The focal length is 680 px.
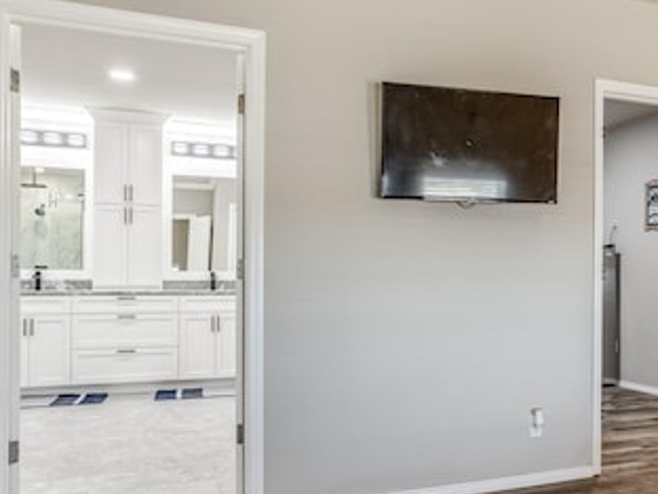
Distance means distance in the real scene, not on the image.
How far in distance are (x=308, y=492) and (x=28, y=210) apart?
5.01 meters

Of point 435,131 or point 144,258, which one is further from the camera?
point 144,258

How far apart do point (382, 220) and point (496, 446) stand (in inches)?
50.5

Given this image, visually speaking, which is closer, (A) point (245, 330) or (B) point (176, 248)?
(A) point (245, 330)

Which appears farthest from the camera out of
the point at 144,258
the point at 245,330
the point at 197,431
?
the point at 144,258

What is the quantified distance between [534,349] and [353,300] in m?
1.01

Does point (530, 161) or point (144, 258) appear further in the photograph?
point (144, 258)

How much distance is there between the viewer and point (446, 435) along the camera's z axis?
3.24 meters

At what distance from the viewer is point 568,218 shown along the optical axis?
11.3 ft

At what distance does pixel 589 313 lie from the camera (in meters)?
3.45

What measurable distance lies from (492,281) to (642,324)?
3.43m

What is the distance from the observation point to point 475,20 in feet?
11.2

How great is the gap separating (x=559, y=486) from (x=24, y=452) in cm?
325

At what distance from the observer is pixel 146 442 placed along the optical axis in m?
4.69

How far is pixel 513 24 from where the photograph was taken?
3447 millimetres

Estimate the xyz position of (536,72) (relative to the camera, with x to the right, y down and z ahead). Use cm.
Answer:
(108, -91, 345)

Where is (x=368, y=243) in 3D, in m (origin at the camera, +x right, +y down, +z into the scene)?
(0.20, -0.01, 3.21)

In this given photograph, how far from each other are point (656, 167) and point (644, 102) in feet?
8.29

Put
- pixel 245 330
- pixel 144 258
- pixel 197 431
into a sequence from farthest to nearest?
pixel 144 258 > pixel 197 431 > pixel 245 330

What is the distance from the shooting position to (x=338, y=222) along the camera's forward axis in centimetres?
319

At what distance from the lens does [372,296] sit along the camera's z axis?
10.5 feet

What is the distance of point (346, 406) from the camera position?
124 inches

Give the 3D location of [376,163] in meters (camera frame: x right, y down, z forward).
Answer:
(0.24, -0.39, 3.22)
